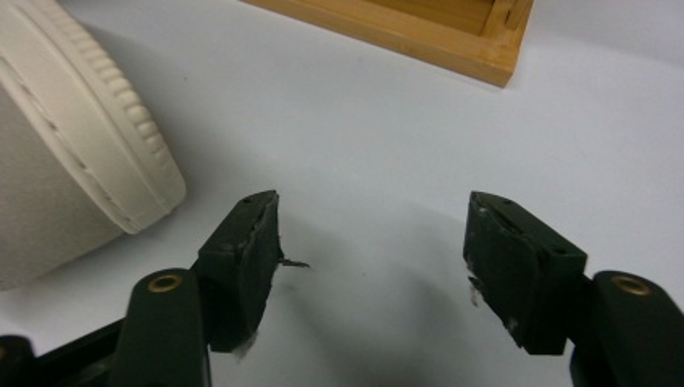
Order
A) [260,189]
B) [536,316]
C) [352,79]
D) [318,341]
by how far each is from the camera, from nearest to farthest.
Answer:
1. [536,316]
2. [318,341]
3. [260,189]
4. [352,79]

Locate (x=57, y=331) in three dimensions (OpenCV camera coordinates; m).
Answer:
(-0.084, 0.041, 0.103)

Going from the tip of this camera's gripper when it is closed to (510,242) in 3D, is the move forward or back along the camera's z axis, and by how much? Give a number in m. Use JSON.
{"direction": "back", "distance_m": 0.037}

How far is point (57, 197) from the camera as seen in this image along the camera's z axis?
3.39 inches

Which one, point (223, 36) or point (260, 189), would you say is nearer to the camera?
point (260, 189)

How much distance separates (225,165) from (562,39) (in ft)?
0.64

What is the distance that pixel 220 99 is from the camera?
157 millimetres

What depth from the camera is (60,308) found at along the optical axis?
0.11 metres

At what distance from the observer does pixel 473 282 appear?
115 mm

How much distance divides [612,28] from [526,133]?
0.375 ft

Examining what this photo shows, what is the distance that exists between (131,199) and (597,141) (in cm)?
18.4

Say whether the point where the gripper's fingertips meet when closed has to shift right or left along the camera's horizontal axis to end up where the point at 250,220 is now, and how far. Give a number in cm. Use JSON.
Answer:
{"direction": "left", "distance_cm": 2.9}

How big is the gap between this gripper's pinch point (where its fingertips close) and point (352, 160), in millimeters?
36

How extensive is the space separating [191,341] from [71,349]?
0.080 ft

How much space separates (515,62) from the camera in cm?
16.7

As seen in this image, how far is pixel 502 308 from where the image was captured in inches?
3.10

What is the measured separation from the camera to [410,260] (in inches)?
4.78

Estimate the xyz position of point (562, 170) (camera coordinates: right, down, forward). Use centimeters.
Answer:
(9.3, -1.0, 14.6)

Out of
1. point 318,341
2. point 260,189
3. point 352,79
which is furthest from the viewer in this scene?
point 352,79

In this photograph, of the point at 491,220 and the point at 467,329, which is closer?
the point at 491,220

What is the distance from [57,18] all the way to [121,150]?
38 mm

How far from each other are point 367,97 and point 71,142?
115 mm

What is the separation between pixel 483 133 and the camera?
15.5 centimetres

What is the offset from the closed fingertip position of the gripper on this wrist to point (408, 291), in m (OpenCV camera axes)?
(0.013, 0.026, 0.003)

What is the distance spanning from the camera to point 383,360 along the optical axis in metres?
0.10

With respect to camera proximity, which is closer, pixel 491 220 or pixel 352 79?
pixel 491 220

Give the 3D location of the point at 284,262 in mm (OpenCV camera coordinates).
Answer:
(-19, 23, 118)
